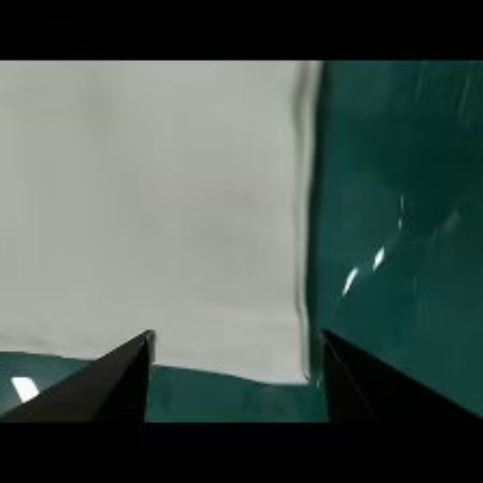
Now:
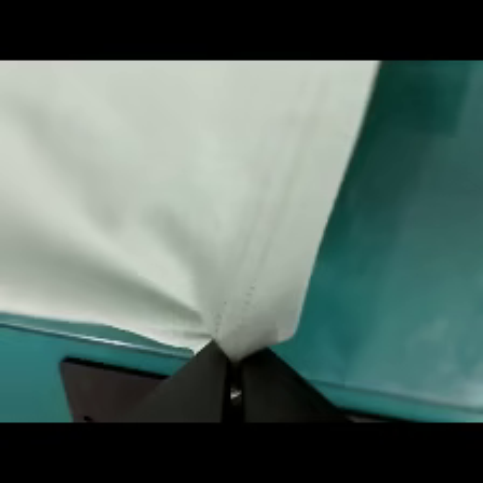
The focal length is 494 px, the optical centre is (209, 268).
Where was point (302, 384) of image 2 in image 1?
on the gripper
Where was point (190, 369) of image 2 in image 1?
on the gripper
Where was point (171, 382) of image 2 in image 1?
on the gripper
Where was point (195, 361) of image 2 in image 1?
on the gripper
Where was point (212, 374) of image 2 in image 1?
on the gripper
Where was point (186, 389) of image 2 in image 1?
on the gripper
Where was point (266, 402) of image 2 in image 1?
on the gripper
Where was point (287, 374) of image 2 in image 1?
on the gripper
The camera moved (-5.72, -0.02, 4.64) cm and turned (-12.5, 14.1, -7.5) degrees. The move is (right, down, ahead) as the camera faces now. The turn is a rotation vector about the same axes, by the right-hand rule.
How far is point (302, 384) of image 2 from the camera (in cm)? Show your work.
Same point in image 1: it moves with the camera, so can't triangulate
Depth by eye ≈ 12.2 cm
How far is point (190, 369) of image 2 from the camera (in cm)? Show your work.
Same point in image 1: it moves with the camera, so can't triangulate
Depth by eye ≈ 13.3 cm
